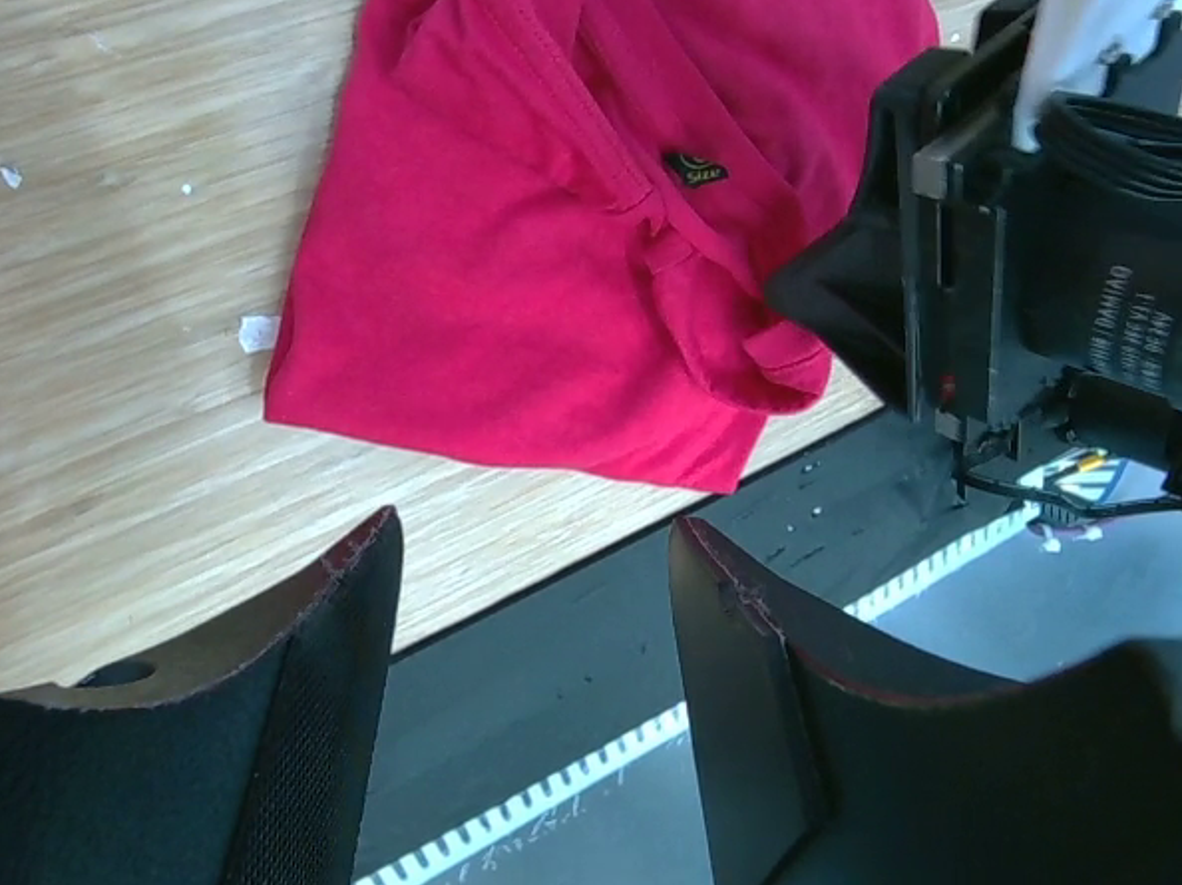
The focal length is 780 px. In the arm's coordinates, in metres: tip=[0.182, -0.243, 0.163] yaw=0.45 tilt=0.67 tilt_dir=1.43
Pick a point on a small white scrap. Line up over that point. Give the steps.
Small white scrap: at (259, 333)
Where the gripper would land: (382, 358)
Gap right in the picture ~ -0.039 m
Gap up in the picture ~ 0.010 m
Picture right, in the arm's axes = (cos(yaw), sin(yaw)) = (cos(0.45), sin(0.45)) = (0.900, 0.435)
Picture up, in the arm's axes = (-sin(yaw), cos(yaw)) = (-0.435, 0.900)
Move = gap right * picture right + gap up * picture up = -0.039 * (0.900, 0.435) + 0.010 * (-0.435, 0.900) = (-0.039, -0.008) m
New position = tip + move = (0.182, -0.243) + (-0.039, -0.008) = (0.143, -0.251) m
Length of the move = sqrt((-0.039)**2 + (-0.008)**2) = 0.040 m
Lined up before moving (within 0.02 m)? 0.040 >= 0.02, so no
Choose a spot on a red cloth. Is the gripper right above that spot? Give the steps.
Red cloth: at (514, 295)
Where the gripper would land: (382, 358)
Gap right in the picture ~ 0.049 m
Gap up in the picture ~ 0.018 m
Picture right, in the arm's axes = (cos(yaw), sin(yaw)) = (cos(0.45), sin(0.45)) = (0.900, 0.435)
Picture up, in the arm's axes = (-sin(yaw), cos(yaw)) = (-0.435, 0.900)
Move = gap right * picture right + gap up * picture up = 0.049 * (0.900, 0.435) + 0.018 * (-0.435, 0.900) = (0.036, 0.038) m
New position = tip + move = (0.182, -0.243) + (0.036, 0.038) = (0.218, -0.205) m
Length of the move = sqrt(0.036**2 + 0.038**2) = 0.052 m
Lined up (within 0.02 m)? 0.052 >= 0.02, so no
